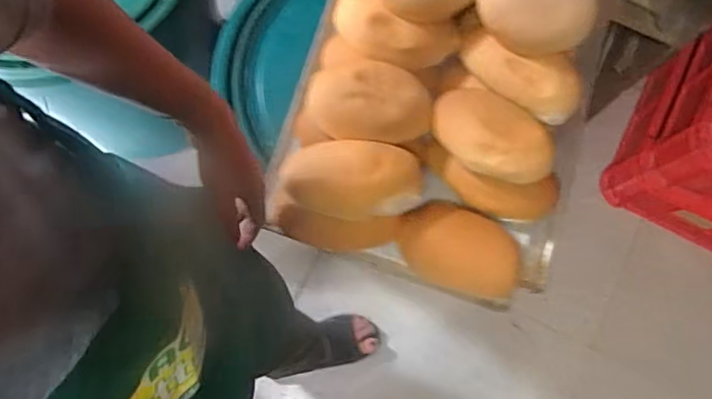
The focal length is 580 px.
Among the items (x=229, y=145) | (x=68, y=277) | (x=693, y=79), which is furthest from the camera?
(x=693, y=79)

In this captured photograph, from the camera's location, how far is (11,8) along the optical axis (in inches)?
11.16

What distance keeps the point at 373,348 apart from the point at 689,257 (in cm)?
70.9

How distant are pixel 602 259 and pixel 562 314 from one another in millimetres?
149

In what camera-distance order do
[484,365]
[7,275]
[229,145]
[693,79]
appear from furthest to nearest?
[484,365] > [693,79] > [229,145] > [7,275]

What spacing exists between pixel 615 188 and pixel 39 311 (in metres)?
1.185

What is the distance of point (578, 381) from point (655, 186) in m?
0.414

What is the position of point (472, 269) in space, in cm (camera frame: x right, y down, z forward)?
(13.3, 7.9, 67.1)

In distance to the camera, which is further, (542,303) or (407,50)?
(542,303)

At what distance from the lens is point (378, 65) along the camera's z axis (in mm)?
659

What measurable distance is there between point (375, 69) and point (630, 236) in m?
0.861

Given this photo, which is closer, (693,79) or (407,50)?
(407,50)

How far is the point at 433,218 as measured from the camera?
66.0 cm

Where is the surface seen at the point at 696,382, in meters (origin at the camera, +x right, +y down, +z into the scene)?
(0.683, 0.366, 1.190)

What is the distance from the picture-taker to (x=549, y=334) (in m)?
1.211

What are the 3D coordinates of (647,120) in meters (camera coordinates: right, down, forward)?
(0.603, -0.164, 1.208)

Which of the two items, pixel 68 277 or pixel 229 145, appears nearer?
pixel 68 277

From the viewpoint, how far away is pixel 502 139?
24.53 inches

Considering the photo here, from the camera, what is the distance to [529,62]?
0.648 meters

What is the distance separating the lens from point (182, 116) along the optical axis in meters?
0.482

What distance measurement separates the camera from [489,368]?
1.188 metres

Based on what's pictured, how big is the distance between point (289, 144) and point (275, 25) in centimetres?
17.9

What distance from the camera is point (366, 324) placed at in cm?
117.3
